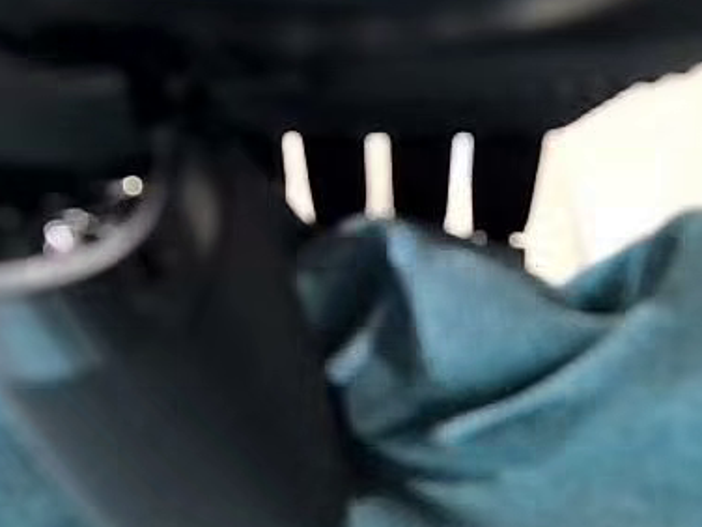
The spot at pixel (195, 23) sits 5.6 cm from the camera.
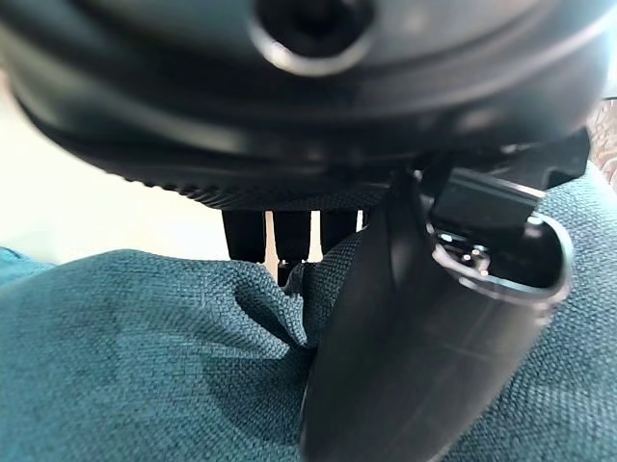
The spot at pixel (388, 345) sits 6.2 cm from the camera.
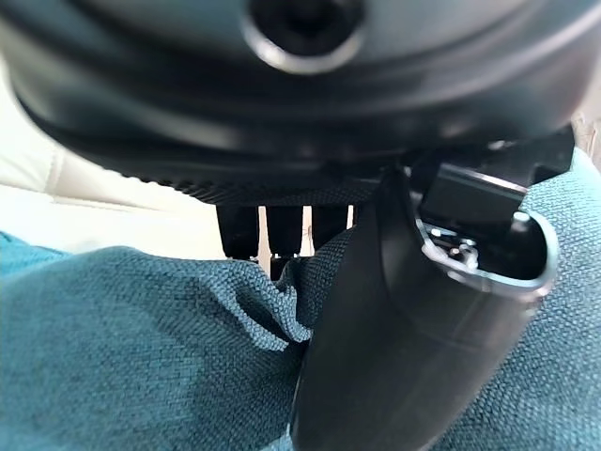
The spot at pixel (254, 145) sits 5.8 cm from the camera.
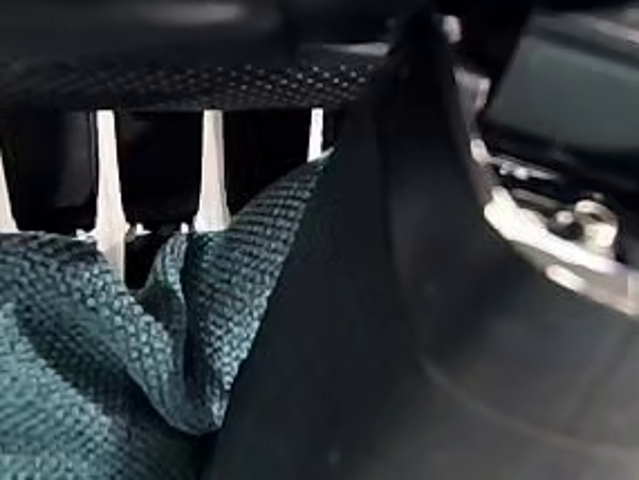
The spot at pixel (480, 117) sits 6.2 cm from the camera.
